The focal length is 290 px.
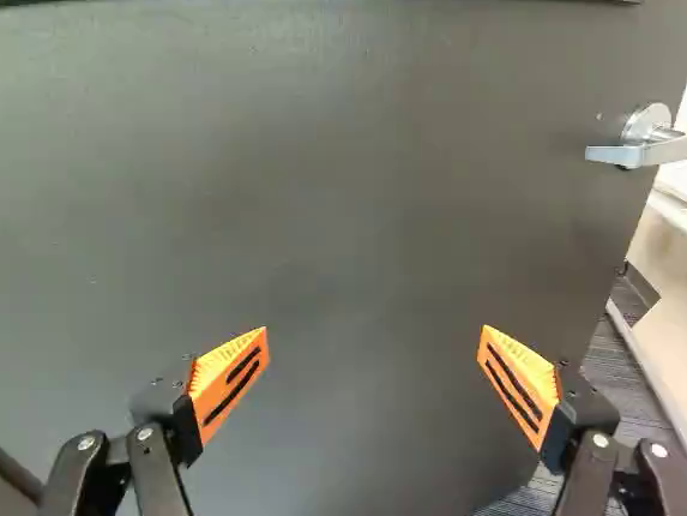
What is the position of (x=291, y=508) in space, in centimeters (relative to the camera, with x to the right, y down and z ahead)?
(-9.4, 45.6, 51.0)

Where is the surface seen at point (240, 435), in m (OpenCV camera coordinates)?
(-0.142, 0.244, 0.396)

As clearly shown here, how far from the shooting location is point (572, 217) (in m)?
0.391

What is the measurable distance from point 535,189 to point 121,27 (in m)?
0.424

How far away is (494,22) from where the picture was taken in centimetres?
25.9

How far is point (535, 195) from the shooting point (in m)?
0.356

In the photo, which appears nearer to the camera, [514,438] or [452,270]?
[452,270]

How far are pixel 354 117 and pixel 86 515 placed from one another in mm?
284

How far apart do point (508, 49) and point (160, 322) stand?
43.8cm

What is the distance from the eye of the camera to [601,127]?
341 millimetres

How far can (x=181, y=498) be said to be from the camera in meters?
0.085

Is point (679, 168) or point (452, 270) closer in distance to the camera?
point (452, 270)

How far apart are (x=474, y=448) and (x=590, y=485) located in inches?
26.43

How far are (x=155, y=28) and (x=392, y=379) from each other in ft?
1.505

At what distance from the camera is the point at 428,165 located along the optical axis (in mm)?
301

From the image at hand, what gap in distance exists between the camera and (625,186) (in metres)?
0.392

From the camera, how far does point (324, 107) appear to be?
25.4 cm

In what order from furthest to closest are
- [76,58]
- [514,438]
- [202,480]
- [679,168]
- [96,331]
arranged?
[679,168] → [514,438] → [202,480] → [96,331] → [76,58]

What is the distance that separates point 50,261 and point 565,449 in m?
0.370

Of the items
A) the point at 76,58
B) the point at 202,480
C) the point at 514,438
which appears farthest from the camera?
the point at 514,438

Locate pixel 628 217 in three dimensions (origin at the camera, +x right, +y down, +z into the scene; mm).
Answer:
(453, -65, 421)

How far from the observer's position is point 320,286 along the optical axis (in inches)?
13.00
